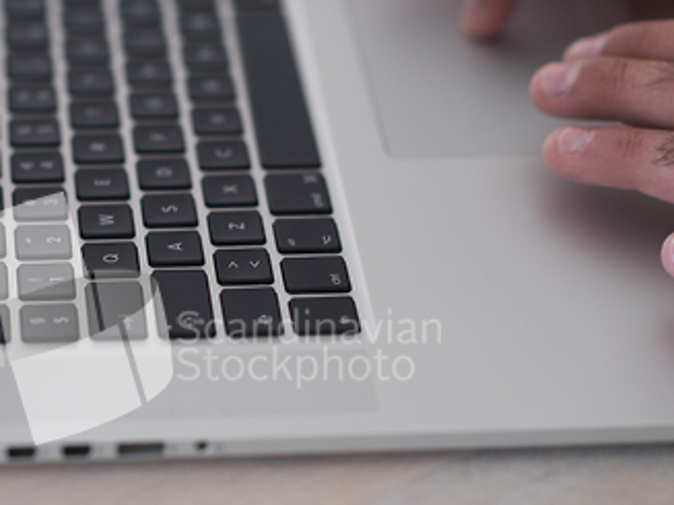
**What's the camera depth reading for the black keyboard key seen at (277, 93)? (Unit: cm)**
38.9

